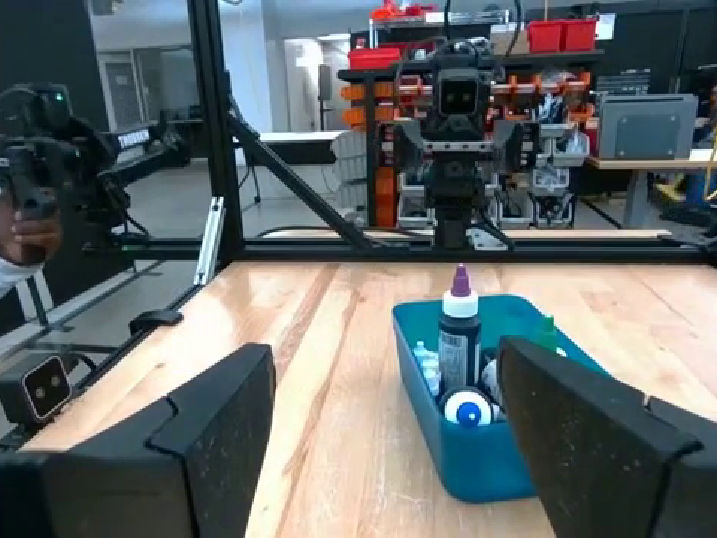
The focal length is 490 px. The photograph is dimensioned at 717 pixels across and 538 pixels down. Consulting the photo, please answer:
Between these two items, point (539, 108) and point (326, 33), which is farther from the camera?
point (326, 33)

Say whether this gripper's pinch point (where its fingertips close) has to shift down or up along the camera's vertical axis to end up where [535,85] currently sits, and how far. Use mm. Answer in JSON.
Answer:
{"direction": "up", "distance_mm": 778}

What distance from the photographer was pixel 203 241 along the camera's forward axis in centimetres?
73.9

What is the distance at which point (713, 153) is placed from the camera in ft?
6.16

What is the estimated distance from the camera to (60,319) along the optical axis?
8.384ft

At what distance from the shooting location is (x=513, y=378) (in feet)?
0.33

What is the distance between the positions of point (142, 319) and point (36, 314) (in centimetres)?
242.8

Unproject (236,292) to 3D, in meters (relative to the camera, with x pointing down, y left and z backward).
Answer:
(0.033, 0.171, -0.671)

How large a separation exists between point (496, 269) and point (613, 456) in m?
0.67

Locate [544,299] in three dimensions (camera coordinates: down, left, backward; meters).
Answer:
(0.038, -0.231, -0.610)

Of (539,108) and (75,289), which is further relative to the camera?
(75,289)

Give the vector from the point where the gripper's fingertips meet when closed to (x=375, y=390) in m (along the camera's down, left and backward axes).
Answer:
(0.091, -0.008, -0.327)

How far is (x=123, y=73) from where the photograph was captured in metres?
3.71

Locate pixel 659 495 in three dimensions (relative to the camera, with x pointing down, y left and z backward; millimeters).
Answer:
(28, -38, -62)

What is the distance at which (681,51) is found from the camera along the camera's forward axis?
3642mm

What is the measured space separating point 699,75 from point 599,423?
14.861ft

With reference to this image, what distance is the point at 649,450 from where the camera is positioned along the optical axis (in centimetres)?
6.3

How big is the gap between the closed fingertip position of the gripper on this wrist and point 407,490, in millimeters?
252

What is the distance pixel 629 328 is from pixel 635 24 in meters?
4.04

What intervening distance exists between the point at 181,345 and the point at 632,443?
1.708ft

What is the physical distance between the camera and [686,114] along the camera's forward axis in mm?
1977

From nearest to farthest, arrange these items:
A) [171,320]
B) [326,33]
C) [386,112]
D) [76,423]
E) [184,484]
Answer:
[184,484]
[76,423]
[171,320]
[386,112]
[326,33]

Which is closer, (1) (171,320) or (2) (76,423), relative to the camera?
(2) (76,423)

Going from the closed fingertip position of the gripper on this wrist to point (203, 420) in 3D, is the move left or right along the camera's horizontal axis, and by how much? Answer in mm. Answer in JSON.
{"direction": "left", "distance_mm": 27}

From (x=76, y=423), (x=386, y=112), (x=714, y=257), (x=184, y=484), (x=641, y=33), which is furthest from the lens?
(x=641, y=33)

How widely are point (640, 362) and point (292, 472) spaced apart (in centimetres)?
34.2

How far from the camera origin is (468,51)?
2.023 ft
